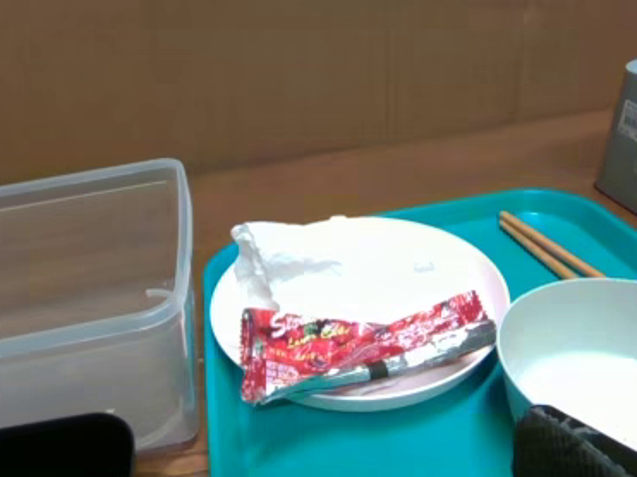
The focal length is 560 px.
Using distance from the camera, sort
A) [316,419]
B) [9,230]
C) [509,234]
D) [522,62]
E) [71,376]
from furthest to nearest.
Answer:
[522,62] → [509,234] → [9,230] → [316,419] → [71,376]

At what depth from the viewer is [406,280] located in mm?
395

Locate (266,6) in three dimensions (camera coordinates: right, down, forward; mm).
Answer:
(-51, -225, 534)

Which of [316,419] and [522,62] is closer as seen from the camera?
[316,419]

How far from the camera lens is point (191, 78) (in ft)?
1.82

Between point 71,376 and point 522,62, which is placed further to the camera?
point 522,62

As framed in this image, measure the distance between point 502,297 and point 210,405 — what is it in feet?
0.61

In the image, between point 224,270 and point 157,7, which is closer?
point 224,270

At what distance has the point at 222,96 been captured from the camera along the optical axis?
572 mm

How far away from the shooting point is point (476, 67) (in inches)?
23.78

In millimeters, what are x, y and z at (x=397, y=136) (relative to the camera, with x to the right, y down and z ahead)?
(85, -113, 629)

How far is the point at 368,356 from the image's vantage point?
29.6 centimetres

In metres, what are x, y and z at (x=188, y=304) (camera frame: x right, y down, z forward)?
(-0.064, 0.032, 0.267)

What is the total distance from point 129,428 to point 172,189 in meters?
0.18

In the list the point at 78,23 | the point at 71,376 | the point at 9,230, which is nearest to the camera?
the point at 71,376

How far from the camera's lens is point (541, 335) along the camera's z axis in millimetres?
306

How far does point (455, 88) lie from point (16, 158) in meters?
0.48

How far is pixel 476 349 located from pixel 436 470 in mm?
64

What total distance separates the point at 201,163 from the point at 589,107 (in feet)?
1.42

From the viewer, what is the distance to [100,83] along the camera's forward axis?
0.54m

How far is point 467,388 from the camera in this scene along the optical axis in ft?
1.04

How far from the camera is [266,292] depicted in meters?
0.33

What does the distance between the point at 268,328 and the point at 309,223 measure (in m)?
0.20
